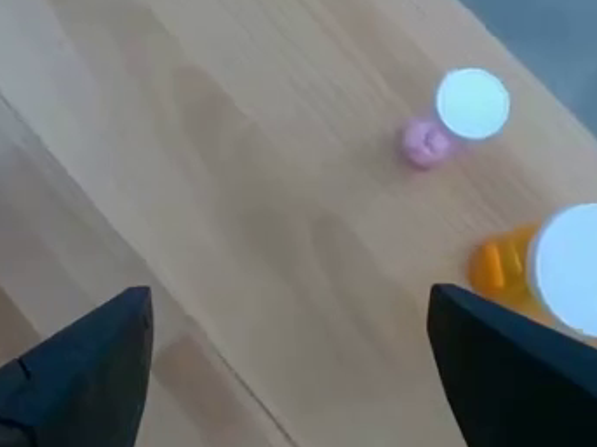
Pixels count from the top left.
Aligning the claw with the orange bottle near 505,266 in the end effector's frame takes 101 mm to the right and 52 mm down.
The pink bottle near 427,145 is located 169 mm from the end effector's fingertips.
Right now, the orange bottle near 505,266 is 168 mm from the gripper tips.
